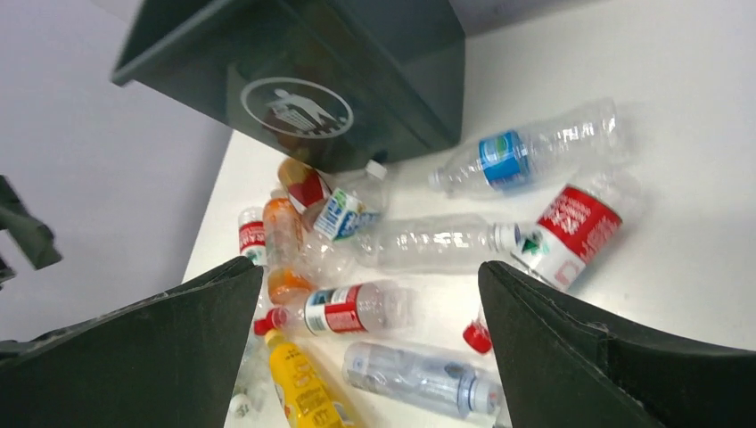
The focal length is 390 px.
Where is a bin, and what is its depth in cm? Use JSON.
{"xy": [329, 76], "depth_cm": 39.4}
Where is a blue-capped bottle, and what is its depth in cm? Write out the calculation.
Pixel: (537, 152)
Opposite edges: (518, 127), (532, 180)
Size in the image = sqrt((532 - 518)^2 + (180 - 127)^2) = 55 px
Real size ≈ 6.2 cm
Depth = focal length * real size / size in the image = 390 * 6.2 / 55 = 44.0 cm
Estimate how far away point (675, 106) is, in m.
0.40
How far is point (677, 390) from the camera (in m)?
0.05
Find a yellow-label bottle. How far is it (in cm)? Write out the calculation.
Pixel: (313, 410)
Opposite edges: (281, 402), (316, 375)
Size in the image = sqrt((316 - 281)^2 + (402 - 375)^2) = 44 px
Real size ≈ 5.4 cm
Depth = focal length * real size / size in the image = 390 * 5.4 / 44 = 47.9 cm
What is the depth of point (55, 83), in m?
0.71
